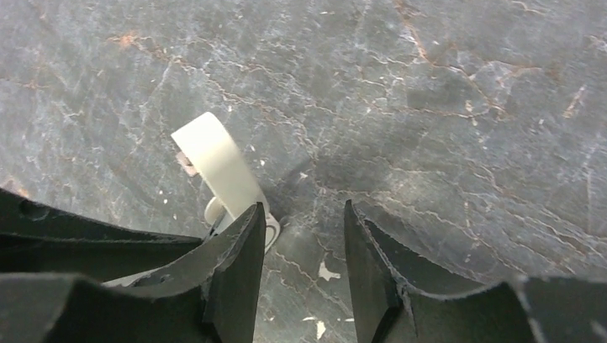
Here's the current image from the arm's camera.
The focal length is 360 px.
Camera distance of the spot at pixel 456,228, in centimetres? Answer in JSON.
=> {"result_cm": 13.7}
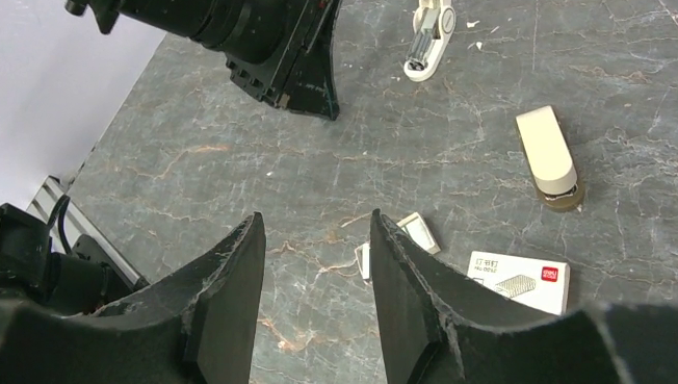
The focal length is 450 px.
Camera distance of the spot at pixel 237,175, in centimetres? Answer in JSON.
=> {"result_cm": 46.2}
